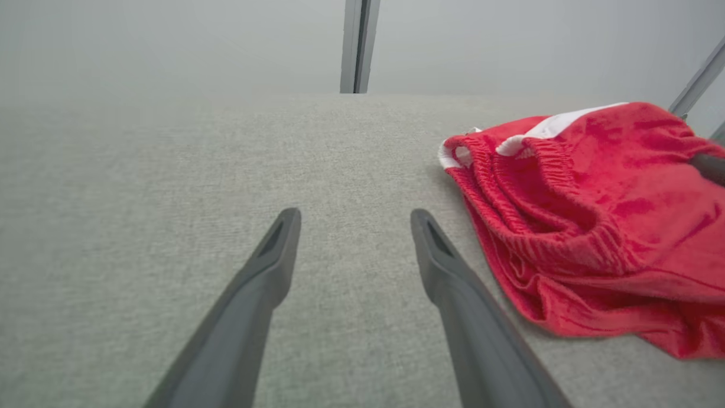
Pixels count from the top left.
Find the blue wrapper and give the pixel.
blue wrapper not found
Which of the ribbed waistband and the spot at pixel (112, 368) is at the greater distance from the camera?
the ribbed waistband
